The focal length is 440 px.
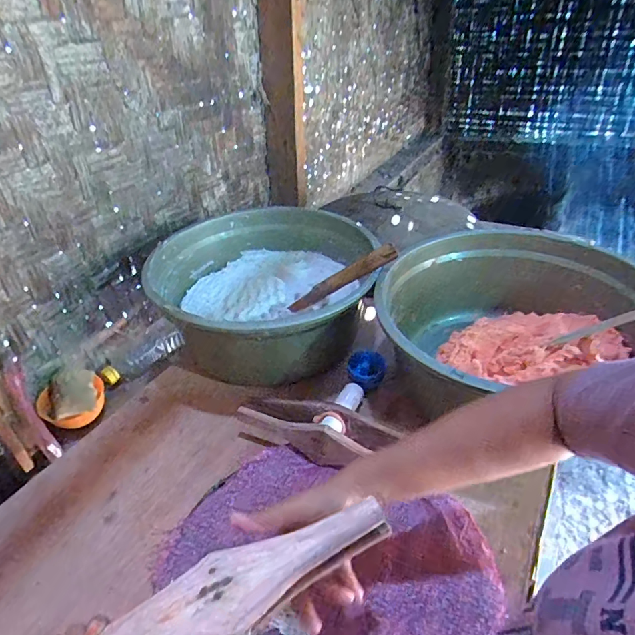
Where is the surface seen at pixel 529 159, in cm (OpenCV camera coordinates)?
(98.3, -73.5, 206.2)

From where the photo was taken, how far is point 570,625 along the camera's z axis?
0.270 m

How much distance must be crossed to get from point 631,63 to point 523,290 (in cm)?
153.4

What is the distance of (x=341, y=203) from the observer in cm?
120.8

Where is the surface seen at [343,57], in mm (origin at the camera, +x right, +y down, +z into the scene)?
(75, -761, 1301)

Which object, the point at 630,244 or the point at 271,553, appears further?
the point at 630,244

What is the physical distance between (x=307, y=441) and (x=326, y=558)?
9.87 inches

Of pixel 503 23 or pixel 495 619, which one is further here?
pixel 503 23

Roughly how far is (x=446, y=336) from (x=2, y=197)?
0.793 m

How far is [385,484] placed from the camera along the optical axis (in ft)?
1.443

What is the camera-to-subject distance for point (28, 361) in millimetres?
785

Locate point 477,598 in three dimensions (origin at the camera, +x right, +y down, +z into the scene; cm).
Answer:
(17.0, 29.9, 47.2)

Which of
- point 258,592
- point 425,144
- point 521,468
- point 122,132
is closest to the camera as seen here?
point 258,592

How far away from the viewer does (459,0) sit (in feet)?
5.574

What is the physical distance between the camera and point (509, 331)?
28.42 inches

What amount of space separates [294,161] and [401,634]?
3.558ft

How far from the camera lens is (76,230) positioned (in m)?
0.799

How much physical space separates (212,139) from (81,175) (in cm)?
33.3

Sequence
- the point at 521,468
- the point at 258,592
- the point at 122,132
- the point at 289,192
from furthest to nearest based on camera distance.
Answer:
1. the point at 289,192
2. the point at 122,132
3. the point at 521,468
4. the point at 258,592

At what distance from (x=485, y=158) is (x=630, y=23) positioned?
26.60 inches

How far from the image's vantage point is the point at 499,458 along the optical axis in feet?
1.434

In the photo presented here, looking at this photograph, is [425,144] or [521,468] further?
[425,144]

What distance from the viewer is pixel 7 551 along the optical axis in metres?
0.563
